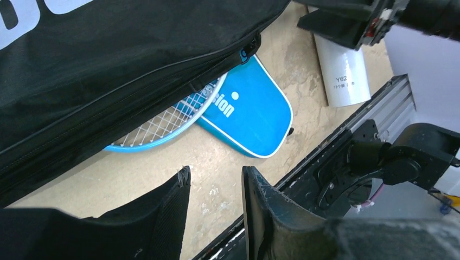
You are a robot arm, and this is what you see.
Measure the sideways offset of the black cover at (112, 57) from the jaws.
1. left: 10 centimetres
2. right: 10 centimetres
1

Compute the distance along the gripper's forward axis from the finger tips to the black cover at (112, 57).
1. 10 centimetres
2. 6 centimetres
1

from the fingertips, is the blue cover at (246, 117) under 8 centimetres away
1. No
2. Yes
1

